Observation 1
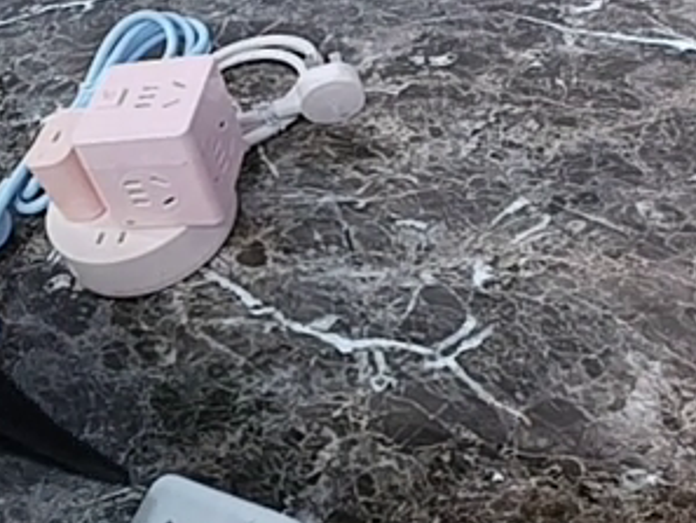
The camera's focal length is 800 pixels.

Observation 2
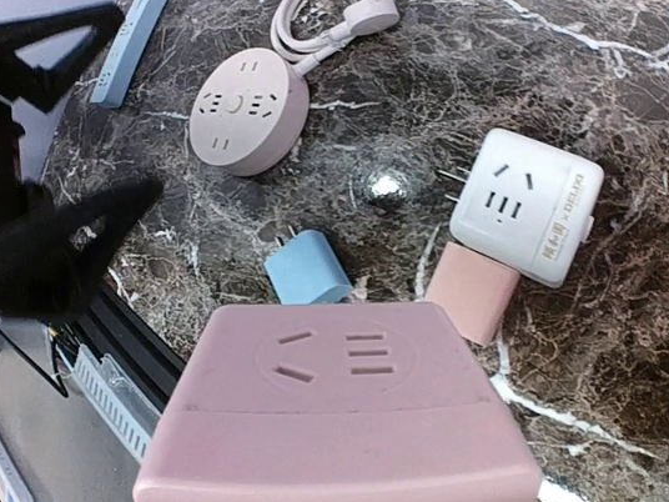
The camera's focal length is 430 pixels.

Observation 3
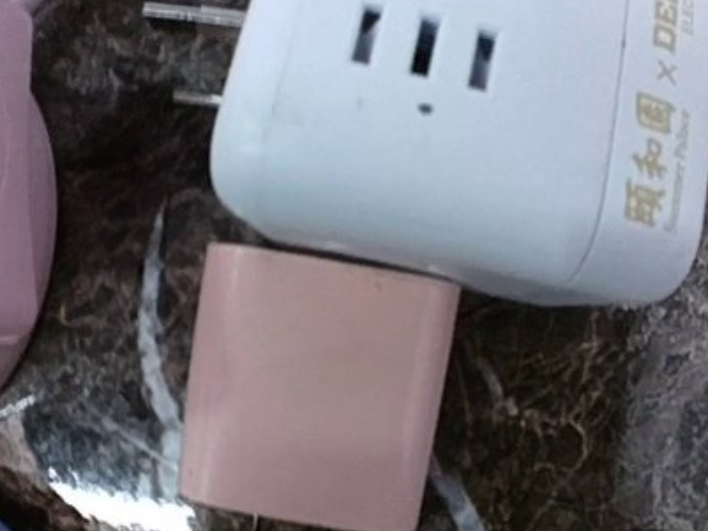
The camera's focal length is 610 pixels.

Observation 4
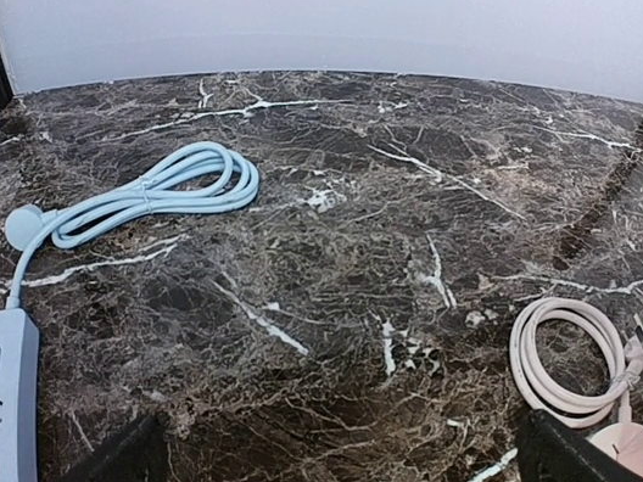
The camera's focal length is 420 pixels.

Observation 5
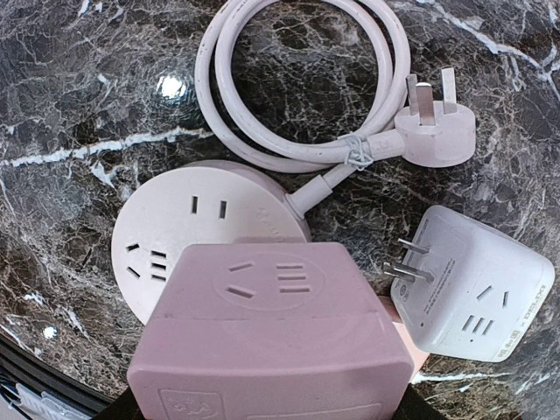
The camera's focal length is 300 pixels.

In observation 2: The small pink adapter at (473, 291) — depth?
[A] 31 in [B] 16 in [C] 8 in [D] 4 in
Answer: C
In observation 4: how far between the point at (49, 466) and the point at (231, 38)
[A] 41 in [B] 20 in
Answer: B
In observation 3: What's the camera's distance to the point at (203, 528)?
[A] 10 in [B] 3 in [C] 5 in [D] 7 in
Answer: C
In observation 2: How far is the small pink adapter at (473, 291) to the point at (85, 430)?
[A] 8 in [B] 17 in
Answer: B
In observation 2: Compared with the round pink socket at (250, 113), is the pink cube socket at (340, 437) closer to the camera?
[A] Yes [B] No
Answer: A
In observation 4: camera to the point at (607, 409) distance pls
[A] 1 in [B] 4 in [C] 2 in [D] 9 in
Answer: D
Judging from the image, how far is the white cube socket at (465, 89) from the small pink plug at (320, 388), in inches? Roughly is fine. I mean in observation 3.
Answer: 2 in
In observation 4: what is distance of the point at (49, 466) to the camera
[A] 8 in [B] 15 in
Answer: A
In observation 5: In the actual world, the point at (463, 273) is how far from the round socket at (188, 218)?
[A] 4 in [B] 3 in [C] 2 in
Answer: A
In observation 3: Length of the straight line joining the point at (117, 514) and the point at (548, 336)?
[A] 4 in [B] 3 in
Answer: A
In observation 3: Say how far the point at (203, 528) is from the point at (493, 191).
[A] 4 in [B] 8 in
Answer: A
